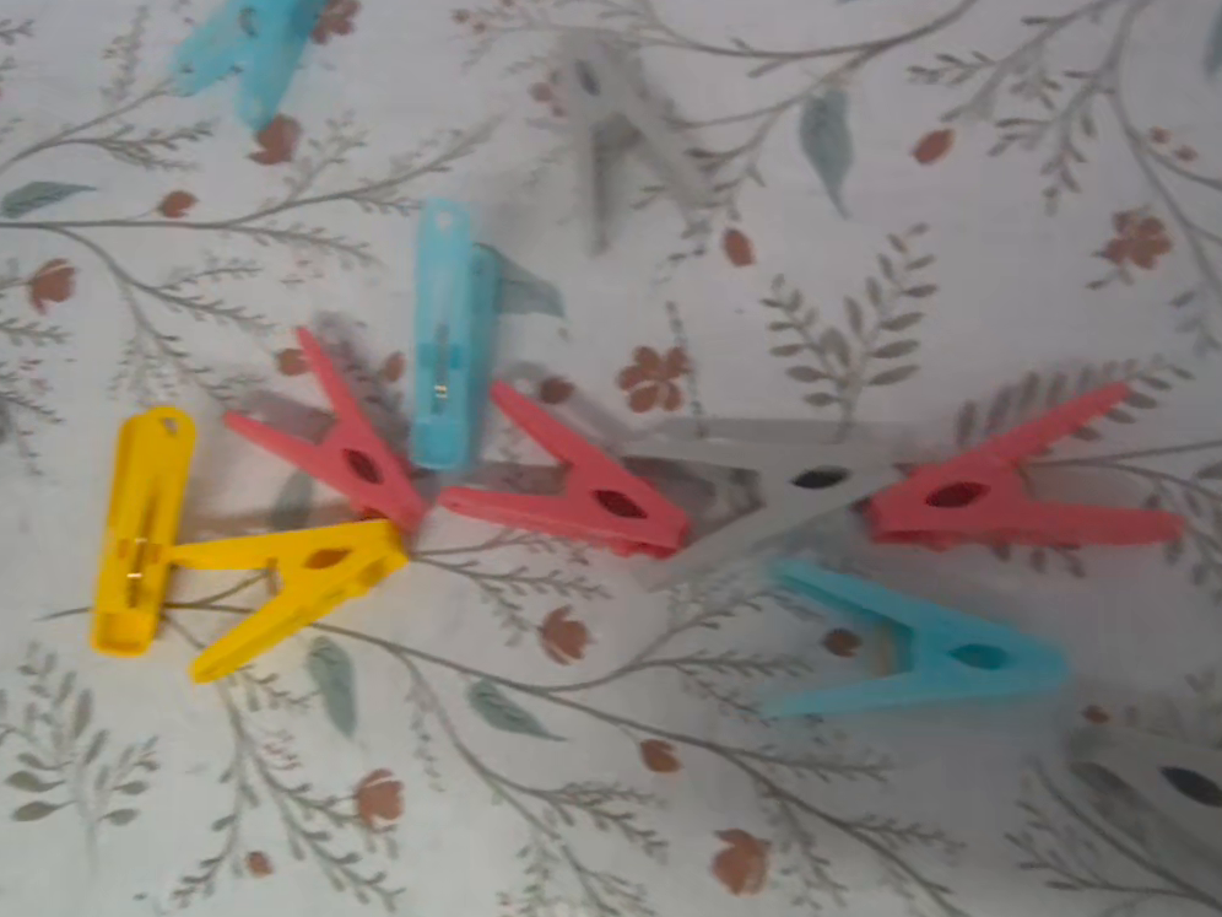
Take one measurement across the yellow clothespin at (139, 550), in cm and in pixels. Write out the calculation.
Physical size ≈ 5.6 cm
Opposite edges: (123, 655), (161, 407)
Size in the image = sqrt((161 - 123)^2 + (655 - 407)^2) = 251 px
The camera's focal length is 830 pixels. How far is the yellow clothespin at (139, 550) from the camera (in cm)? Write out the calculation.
Depth = focal length * physical size / size in the image = 830 * 5.6 / 251 = 18.5 cm
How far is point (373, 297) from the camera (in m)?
0.22
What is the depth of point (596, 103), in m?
0.20
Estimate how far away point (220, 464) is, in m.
0.21
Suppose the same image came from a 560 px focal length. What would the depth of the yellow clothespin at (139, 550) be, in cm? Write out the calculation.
Depth = focal length * physical size / size in the image = 560 * 5.6 / 251 = 12.5 cm
